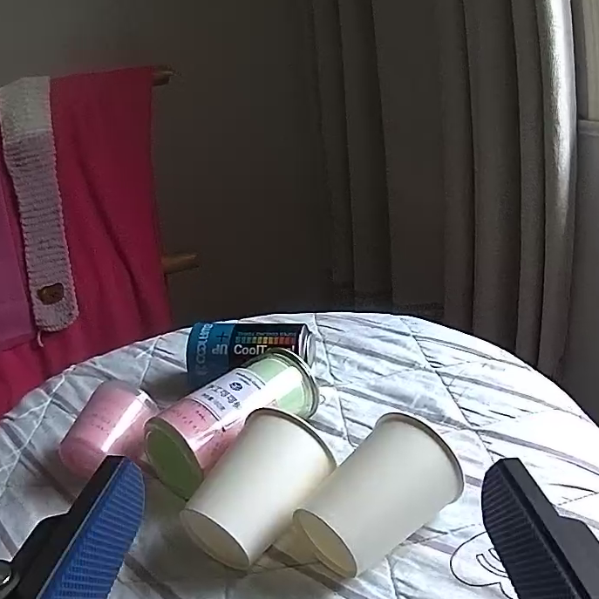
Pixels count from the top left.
[request] Would taping a card over the right half of the image leave the white paper cup near (405, 474) mostly uncovered?
[reply] no
[request] Which way, right or left in the camera's view, would the white paper cup near (405, 474) move if kicked on the side turned away from the pink plastic cup near (113, 419)?
[reply] left
